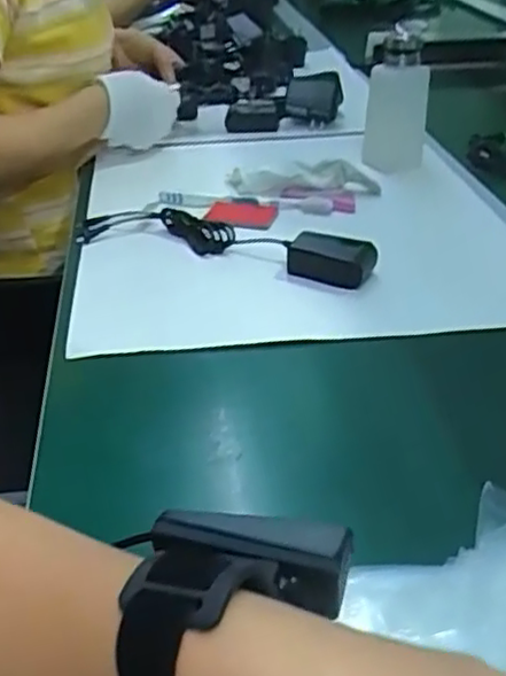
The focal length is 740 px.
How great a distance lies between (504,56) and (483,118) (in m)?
0.139

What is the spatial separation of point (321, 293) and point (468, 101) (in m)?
1.020

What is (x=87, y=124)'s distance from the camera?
0.912m

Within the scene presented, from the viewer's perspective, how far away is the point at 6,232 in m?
0.910

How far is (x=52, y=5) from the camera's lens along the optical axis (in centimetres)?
81.5

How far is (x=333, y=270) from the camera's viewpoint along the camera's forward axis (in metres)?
0.657

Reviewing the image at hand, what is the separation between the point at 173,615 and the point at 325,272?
483mm

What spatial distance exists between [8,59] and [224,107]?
33.8 centimetres

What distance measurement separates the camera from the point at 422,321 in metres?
0.602

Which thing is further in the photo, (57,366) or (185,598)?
(57,366)

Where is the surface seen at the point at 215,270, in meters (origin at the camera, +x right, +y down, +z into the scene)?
(-0.036, -0.061, 0.703)

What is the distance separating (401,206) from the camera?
821 mm

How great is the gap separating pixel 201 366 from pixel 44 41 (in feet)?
1.522

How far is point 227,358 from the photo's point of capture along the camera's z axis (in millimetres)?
576

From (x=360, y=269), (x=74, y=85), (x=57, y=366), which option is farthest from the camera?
(x=74, y=85)

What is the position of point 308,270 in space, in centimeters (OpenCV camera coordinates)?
(4.8, -5.7, 67.0)

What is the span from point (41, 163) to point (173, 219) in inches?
8.42

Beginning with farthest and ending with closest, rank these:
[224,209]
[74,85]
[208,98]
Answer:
[208,98] → [74,85] → [224,209]

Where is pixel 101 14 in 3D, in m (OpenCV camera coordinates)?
(-0.169, -0.353, 0.865)

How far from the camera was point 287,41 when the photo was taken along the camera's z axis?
4.612 ft

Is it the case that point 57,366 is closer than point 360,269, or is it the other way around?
point 57,366

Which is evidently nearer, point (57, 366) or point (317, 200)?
point (57, 366)

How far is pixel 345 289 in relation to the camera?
0.644 metres
